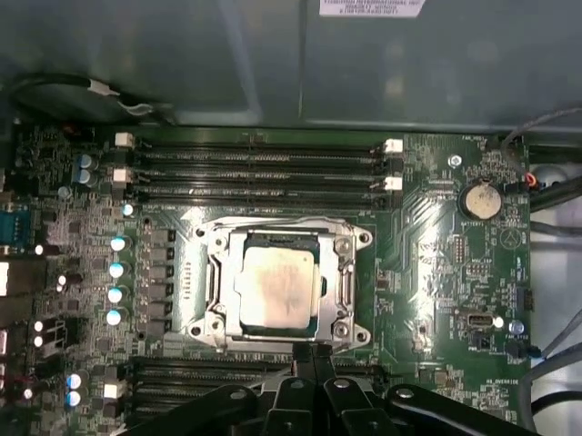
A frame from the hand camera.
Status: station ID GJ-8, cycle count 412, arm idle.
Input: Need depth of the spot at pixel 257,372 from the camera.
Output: approximately 201 millimeters
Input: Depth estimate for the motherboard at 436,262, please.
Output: approximately 206 millimeters
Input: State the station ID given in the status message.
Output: GJ-8
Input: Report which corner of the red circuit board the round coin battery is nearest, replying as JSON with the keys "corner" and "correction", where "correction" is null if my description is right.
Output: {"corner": "top right", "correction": "The circuit board is green, not red."}
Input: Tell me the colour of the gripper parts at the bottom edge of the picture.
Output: Black
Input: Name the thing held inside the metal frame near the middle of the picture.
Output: A processor chip
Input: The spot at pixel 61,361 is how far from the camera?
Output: approximately 205 millimeters
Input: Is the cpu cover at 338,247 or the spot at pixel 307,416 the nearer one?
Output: the spot at pixel 307,416
